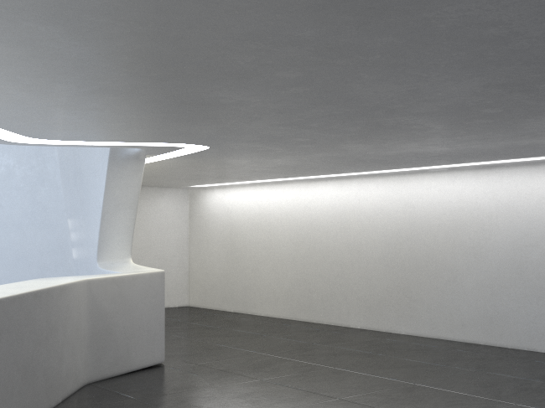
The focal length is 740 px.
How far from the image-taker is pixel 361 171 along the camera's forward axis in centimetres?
1747

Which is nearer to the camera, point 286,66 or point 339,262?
point 286,66

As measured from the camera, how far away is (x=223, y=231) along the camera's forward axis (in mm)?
22872

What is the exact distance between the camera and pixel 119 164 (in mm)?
13973

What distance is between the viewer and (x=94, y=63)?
620cm

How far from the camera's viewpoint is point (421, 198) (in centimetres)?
1754

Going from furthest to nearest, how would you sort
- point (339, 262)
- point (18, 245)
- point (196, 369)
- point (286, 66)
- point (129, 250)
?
point (339, 262) > point (18, 245) > point (129, 250) > point (196, 369) > point (286, 66)

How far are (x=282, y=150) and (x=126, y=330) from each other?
13.6 ft

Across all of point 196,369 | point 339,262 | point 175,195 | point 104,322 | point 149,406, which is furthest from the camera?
point 175,195

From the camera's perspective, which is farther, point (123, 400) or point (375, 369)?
point (375, 369)

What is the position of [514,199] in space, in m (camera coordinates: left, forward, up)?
(-5.03, 15.83, 0.08)

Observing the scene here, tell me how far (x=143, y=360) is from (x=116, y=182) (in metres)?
3.53

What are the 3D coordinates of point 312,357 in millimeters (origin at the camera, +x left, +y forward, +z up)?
(-770, 14339, -2972)

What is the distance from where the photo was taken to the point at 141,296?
12839 millimetres

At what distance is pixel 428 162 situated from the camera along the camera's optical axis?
15.3 m

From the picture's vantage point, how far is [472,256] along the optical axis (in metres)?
16.5

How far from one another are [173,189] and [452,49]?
59.5ft

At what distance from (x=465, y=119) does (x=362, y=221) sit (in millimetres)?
9063

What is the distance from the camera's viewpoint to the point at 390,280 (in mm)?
18107

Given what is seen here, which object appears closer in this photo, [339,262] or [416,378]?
[416,378]

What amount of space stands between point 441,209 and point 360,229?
94.9 inches

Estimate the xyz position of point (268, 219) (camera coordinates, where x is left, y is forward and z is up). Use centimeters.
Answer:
(11, 2137, -44)

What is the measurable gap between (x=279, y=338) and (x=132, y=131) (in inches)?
310
